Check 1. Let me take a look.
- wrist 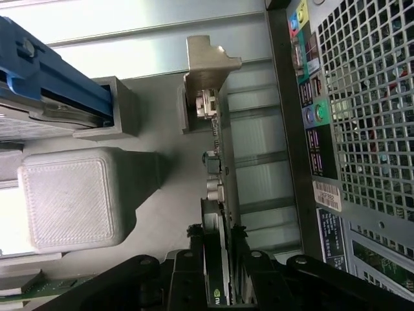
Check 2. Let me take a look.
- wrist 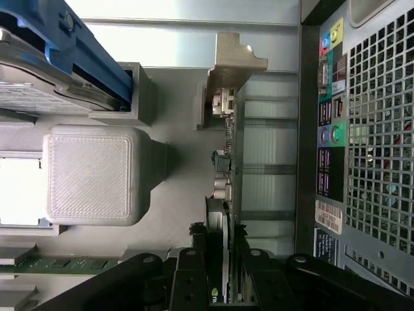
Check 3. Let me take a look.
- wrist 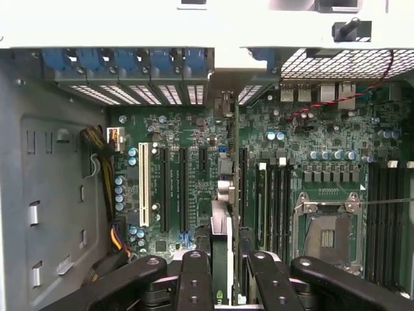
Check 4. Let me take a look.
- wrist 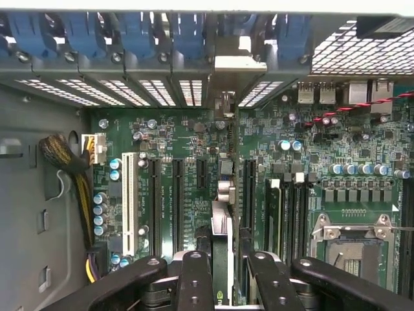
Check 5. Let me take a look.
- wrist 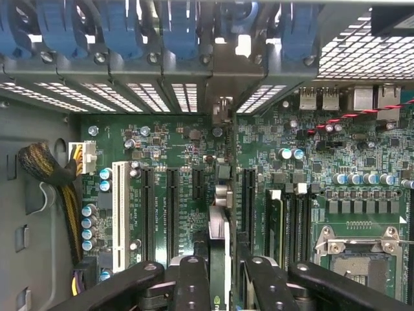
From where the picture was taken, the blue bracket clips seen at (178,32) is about 9 cm away.
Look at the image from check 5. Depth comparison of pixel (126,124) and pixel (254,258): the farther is pixel (126,124).
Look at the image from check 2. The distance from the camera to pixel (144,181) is 8 cm.
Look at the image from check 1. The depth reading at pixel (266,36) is 21 cm.
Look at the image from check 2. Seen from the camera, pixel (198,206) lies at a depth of 21 cm.
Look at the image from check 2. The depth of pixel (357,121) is 15 cm.
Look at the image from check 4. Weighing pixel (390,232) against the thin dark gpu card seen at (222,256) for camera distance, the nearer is the thin dark gpu card seen at (222,256).
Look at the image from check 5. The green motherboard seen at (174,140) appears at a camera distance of 21 cm.
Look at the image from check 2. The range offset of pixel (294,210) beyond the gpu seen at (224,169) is 7 cm.
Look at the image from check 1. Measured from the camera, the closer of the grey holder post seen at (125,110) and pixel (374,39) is pixel (374,39).
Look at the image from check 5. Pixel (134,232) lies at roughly 21 cm from the camera.
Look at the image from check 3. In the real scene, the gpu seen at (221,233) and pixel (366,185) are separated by 22 cm, point to point.
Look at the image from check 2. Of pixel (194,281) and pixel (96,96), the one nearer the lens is pixel (194,281).
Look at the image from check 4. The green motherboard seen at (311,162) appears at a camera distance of 22 cm.
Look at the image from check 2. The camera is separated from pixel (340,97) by 17 cm.
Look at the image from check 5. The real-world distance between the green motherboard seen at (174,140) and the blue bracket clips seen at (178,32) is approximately 13 cm.
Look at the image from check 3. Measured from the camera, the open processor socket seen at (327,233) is 28 cm away.
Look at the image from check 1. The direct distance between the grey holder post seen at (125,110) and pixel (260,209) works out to 14 cm.
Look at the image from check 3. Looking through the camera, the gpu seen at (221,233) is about 13 cm away.
